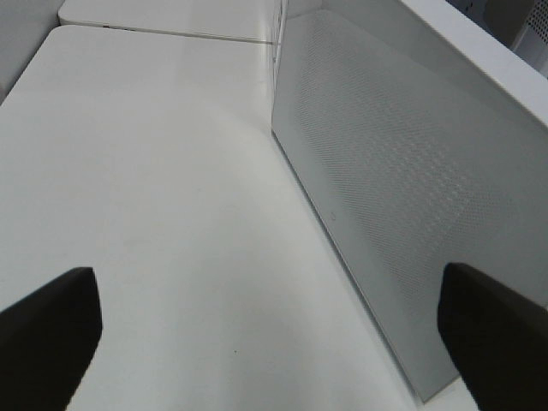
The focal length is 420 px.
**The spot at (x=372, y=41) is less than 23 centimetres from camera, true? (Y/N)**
N

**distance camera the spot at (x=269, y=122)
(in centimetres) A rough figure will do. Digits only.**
57

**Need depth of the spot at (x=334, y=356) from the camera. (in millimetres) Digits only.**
364

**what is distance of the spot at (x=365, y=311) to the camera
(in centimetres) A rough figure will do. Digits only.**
40

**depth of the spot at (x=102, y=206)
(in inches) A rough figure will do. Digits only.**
18

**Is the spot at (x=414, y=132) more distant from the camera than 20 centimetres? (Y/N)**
Y

